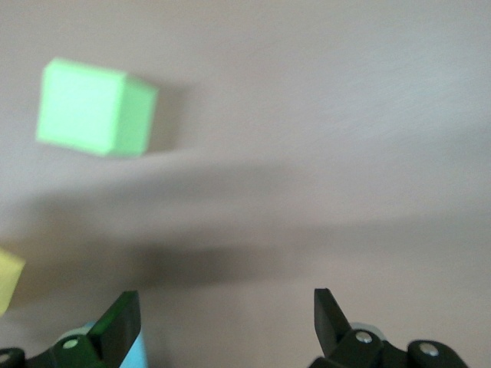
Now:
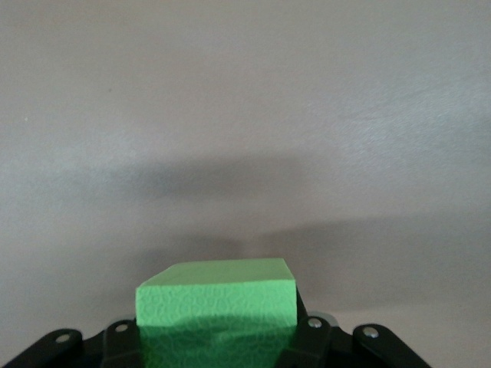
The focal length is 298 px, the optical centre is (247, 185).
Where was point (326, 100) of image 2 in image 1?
out of view
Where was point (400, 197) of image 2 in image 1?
[390, 75]
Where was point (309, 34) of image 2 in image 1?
out of view
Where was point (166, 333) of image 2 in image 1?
moved
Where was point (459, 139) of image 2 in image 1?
[440, 22]
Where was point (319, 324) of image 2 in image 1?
on the gripper
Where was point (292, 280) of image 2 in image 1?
moved
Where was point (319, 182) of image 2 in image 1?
[323, 65]
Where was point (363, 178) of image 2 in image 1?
[360, 60]
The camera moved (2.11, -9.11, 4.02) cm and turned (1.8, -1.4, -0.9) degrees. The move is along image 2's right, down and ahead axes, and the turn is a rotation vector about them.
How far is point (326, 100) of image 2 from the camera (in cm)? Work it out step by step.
In image 1: out of view, so can't triangulate
Depth ≈ 20.8 cm
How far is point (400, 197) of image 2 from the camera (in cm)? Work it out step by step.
In image 1: (390, 75)
Lens distortion: small
With the camera's turn undone = (390, 75) rotated by (-1.8, 1.4, 0.9) degrees = (399, 87)
Parallax in y = 87 − 197 = -110 px
Pixels from centre = 87 − 185 = -98 px
Depth = (focal length × move down − pixels from centre × move ahead) / parallax = (298 × (-9.11) − (-98) × 4.02) / (-110) = (-2714.78 − (-393.96)) / (-110) = -2320.82 / (-110) = 21.1 cm
